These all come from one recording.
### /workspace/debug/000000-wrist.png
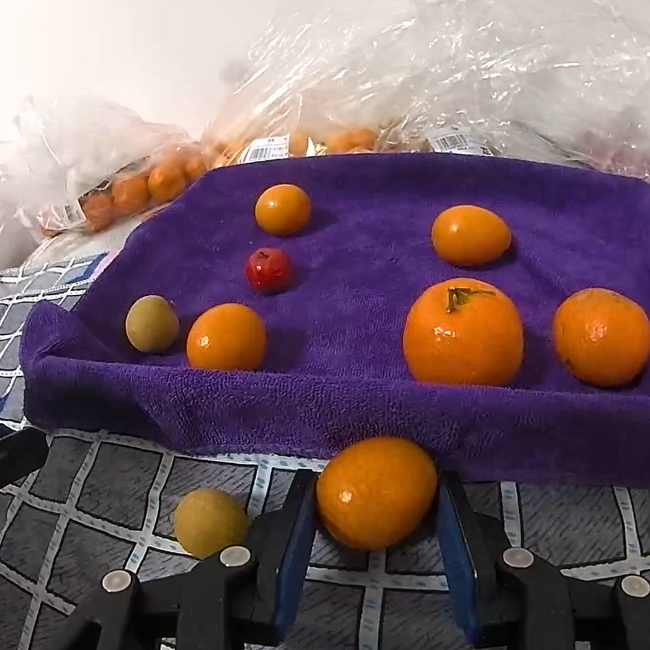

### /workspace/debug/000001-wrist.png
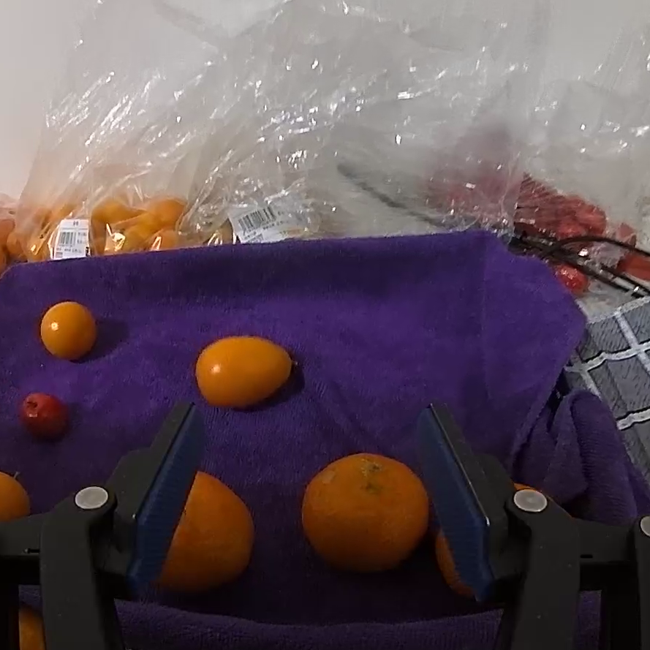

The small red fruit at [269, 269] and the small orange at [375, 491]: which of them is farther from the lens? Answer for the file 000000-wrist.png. the small red fruit
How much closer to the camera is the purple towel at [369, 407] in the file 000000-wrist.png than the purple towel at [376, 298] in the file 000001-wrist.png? 0.139 m
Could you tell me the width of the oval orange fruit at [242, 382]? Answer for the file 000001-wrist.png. 0.043 m
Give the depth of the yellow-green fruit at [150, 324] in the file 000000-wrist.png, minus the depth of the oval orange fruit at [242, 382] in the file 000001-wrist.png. -0.028 m
